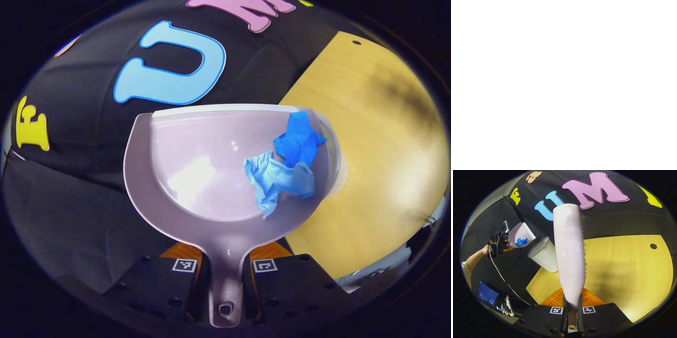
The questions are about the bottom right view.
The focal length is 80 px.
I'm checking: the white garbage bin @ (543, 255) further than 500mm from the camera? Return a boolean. False
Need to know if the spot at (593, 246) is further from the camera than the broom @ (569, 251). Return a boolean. True
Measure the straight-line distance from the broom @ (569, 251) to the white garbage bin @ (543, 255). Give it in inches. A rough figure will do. 14in
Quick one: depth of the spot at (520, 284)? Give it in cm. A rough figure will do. 74cm
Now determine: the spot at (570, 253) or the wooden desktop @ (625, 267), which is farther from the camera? The wooden desktop @ (625, 267)
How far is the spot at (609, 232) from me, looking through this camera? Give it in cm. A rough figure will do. 47cm
